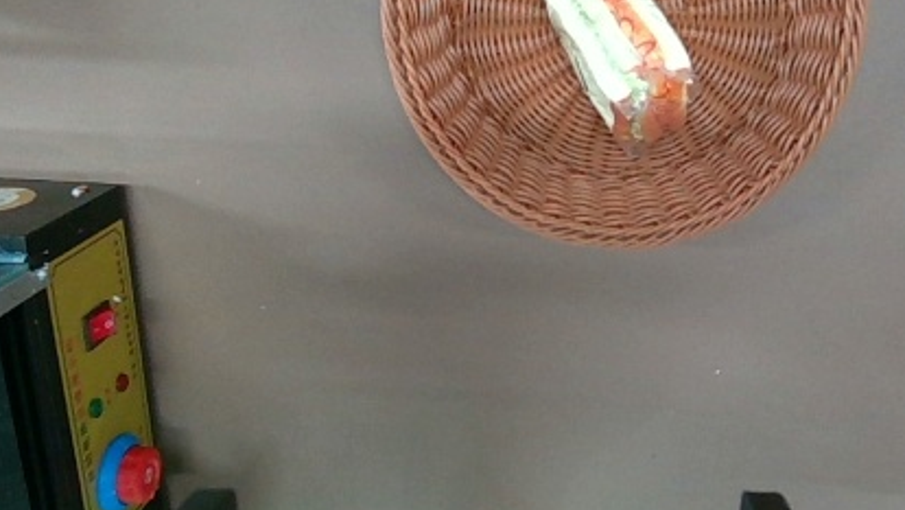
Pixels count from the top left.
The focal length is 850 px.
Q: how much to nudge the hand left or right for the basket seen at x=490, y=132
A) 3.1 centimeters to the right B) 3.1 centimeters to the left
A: B)
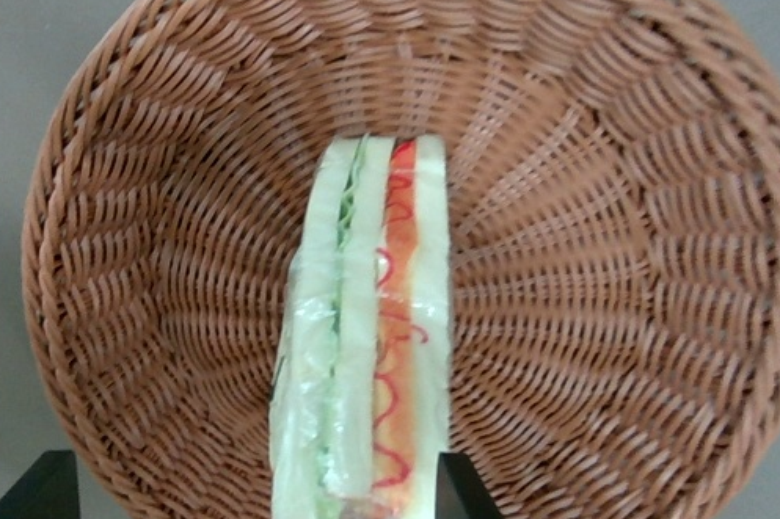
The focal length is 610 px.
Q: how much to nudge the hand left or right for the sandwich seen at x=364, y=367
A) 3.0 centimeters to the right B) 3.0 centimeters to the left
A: A)
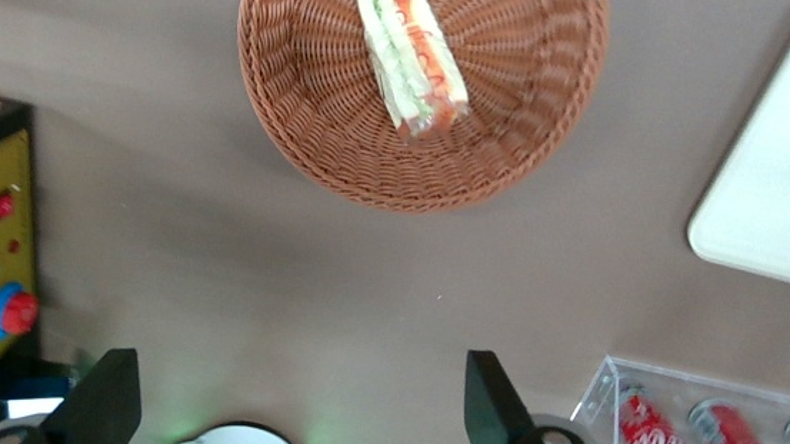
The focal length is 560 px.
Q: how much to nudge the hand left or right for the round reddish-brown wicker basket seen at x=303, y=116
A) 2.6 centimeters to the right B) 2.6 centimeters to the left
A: B)
